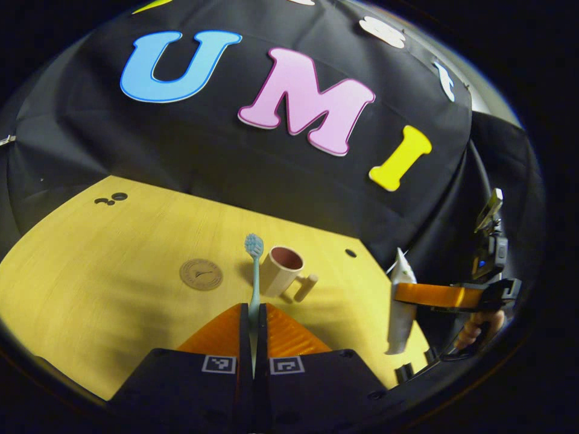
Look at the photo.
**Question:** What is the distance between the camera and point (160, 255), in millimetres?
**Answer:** 346 mm

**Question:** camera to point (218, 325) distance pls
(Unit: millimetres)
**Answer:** 90 mm

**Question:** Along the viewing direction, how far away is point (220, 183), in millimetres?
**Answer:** 603 mm

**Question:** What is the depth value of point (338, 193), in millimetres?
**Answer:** 694 mm

